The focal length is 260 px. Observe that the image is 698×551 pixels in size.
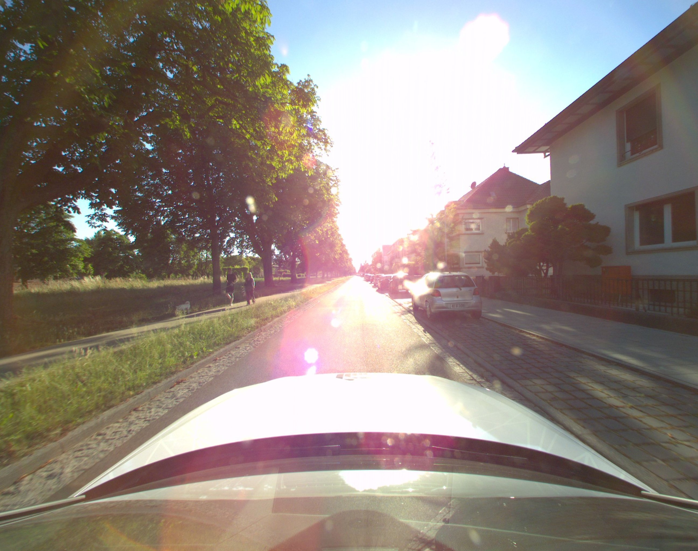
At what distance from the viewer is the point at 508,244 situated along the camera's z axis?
11180 mm

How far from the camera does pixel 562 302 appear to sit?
8.42 m

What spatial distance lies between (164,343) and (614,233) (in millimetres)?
14374

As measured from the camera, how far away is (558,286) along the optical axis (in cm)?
1009

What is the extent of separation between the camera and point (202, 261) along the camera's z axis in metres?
54.7

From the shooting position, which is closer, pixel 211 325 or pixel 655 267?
pixel 211 325

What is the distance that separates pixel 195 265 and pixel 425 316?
5035cm

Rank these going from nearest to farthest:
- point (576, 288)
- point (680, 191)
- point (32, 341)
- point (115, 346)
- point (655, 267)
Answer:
point (115, 346)
point (32, 341)
point (680, 191)
point (655, 267)
point (576, 288)

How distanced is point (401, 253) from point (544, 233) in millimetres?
47673

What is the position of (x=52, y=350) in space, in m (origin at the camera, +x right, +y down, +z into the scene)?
(-5.89, 1.48, 5.10)

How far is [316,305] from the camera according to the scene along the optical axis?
1288cm

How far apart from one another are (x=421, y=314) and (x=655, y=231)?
917 cm

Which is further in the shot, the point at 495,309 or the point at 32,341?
the point at 495,309

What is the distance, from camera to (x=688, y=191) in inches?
294

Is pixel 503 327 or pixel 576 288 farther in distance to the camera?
pixel 576 288

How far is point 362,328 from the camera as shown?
7161 millimetres

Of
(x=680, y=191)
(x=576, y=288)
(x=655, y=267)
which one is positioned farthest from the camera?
(x=576, y=288)

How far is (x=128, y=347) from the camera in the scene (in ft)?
16.8

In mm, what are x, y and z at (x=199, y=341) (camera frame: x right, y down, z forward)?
(-3412, 1472, 5777)

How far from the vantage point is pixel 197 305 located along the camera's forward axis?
1147 cm

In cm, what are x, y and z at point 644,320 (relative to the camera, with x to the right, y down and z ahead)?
(669, 106, 600)

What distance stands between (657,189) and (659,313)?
414cm

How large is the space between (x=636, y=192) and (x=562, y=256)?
287 centimetres
